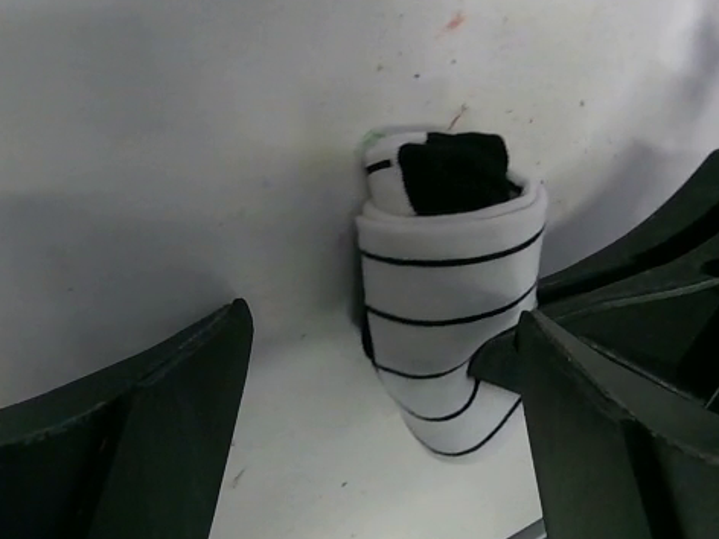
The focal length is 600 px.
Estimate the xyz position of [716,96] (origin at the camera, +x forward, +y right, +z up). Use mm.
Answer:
(267, 170, 82)

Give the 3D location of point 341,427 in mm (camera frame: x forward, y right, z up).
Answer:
(201, -5, -52)

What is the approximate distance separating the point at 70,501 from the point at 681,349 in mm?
180

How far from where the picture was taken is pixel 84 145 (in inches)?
4.65

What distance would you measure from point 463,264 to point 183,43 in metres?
0.08

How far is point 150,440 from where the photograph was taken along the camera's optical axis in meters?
0.10

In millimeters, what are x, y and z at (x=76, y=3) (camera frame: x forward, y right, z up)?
(107, -50, 47)

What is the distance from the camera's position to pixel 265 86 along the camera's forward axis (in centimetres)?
13.5

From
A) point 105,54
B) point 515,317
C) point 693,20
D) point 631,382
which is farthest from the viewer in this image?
point 693,20

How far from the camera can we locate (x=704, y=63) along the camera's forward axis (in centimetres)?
24.7

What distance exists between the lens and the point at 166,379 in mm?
102

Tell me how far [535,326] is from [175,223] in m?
0.08

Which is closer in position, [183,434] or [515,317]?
[183,434]

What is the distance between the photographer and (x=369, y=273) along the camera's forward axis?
0.546 feet

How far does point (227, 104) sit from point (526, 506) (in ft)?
0.94

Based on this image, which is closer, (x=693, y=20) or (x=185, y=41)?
(x=185, y=41)

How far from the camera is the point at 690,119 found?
261 millimetres

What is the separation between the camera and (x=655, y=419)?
77 mm

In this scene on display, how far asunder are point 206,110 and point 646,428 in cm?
10.4

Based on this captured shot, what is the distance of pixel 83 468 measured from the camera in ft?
0.26

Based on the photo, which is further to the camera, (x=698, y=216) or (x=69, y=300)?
(x=698, y=216)

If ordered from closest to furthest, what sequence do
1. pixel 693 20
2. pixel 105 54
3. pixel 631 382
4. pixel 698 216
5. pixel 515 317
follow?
pixel 631 382 < pixel 105 54 < pixel 515 317 < pixel 698 216 < pixel 693 20

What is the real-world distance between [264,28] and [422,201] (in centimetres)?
5.7
